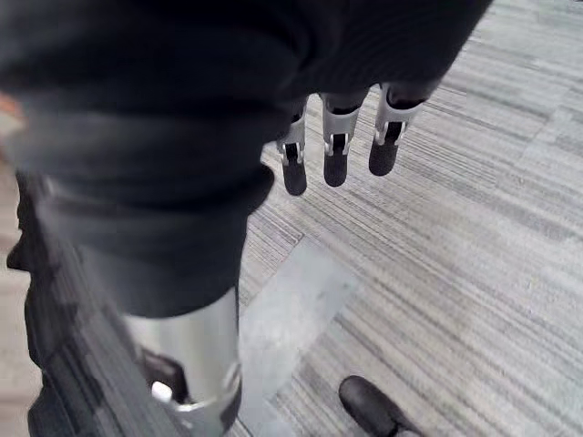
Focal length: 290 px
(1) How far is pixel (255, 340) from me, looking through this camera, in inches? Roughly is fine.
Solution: Depth: 22 inches.
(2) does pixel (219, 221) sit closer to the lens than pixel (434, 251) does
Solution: Yes
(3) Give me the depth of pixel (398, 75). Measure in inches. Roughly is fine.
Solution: The depth is 3 inches.
